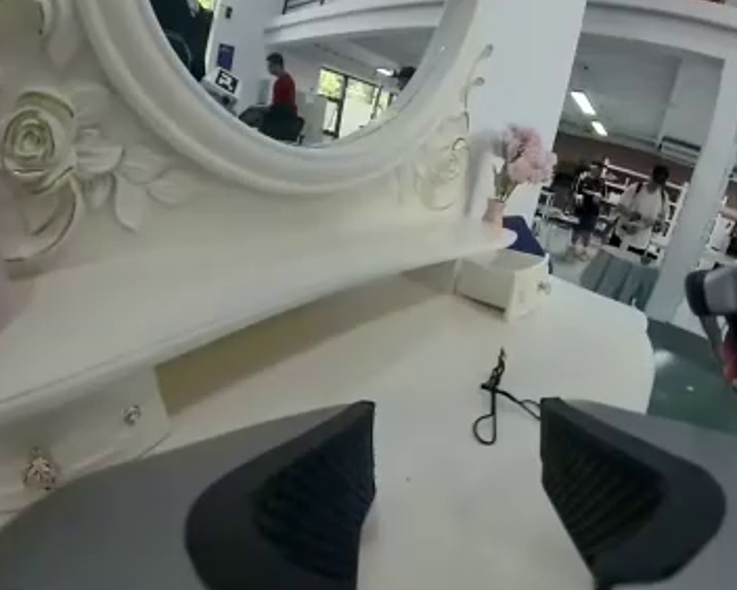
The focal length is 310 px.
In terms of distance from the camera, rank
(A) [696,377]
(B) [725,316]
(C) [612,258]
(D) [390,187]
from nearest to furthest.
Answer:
1. (B) [725,316]
2. (D) [390,187]
3. (A) [696,377]
4. (C) [612,258]

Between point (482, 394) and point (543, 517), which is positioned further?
point (482, 394)

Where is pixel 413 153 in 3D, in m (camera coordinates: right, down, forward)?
(0.060, -0.209, 0.437)

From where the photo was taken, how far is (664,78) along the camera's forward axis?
192.6cm

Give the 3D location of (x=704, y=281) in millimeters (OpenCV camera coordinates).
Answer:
(165, -1, 102)

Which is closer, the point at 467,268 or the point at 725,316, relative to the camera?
the point at 725,316

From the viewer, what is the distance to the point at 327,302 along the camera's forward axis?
1.397 feet

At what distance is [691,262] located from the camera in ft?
5.59

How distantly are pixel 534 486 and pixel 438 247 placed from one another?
28.8cm

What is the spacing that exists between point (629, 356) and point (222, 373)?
0.51m

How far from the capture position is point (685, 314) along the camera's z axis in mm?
1971

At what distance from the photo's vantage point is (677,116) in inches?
92.93

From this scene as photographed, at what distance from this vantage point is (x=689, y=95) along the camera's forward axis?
6.139 ft

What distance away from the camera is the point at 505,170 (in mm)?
570

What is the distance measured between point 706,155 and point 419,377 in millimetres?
2960

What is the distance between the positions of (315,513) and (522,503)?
197mm

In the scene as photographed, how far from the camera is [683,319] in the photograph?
1990 millimetres

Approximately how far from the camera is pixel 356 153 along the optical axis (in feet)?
1.18

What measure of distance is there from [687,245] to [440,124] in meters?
2.74

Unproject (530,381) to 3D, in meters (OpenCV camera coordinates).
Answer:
(0.172, 0.100, 0.313)

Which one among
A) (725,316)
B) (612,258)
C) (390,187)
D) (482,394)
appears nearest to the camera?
(725,316)

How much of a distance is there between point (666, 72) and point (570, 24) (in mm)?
2948
